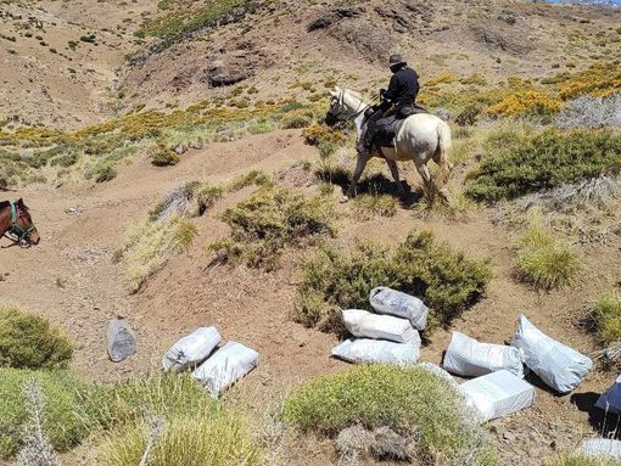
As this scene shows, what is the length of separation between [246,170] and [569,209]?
838cm

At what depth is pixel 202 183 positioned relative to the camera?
1261 centimetres

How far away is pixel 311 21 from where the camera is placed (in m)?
44.8

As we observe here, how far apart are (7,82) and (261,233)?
3825 centimetres

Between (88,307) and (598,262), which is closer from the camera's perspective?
(598,262)

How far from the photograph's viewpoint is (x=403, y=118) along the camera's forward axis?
375 inches

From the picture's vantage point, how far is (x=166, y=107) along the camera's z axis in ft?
130

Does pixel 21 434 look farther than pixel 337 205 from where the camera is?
No

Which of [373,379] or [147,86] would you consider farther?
[147,86]

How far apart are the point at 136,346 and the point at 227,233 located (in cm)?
298

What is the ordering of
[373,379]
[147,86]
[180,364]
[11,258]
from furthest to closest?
1. [147,86]
2. [11,258]
3. [180,364]
4. [373,379]

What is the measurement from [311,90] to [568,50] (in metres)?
20.8

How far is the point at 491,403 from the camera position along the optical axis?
17.5ft

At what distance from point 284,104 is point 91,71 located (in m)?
26.6

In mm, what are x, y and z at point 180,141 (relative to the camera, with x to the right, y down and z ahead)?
(-5131, -3594, 19624)

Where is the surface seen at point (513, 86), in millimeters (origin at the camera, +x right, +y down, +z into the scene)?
(10469, -7639, 27993)

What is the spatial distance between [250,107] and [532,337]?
30381 mm

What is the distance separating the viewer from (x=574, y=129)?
36.3 ft

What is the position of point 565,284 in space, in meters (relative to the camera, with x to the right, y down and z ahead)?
(3.52, 0.72, 7.51)

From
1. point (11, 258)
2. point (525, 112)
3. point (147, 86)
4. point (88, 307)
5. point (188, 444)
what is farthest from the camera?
point (147, 86)

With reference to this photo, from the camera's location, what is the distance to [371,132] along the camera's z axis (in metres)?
9.77

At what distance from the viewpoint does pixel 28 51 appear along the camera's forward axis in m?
43.6

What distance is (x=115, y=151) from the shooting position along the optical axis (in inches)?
811
